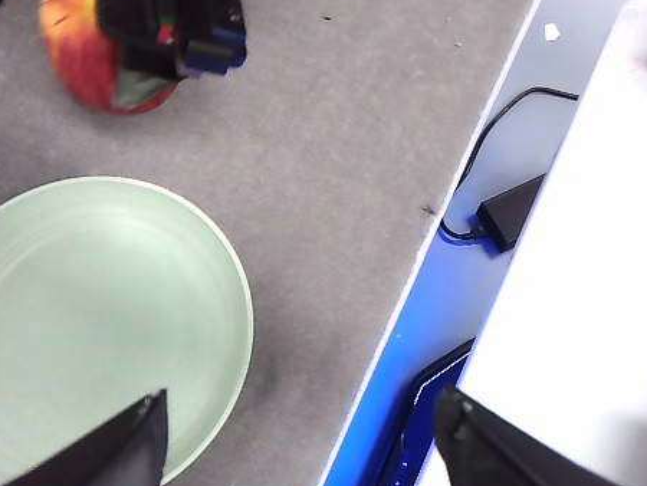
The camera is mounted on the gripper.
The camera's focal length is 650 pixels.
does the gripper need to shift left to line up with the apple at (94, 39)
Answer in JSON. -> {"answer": true}
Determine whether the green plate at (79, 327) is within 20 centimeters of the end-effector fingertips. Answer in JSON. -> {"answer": false}
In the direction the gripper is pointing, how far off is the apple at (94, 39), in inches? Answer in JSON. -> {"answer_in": 11.4}
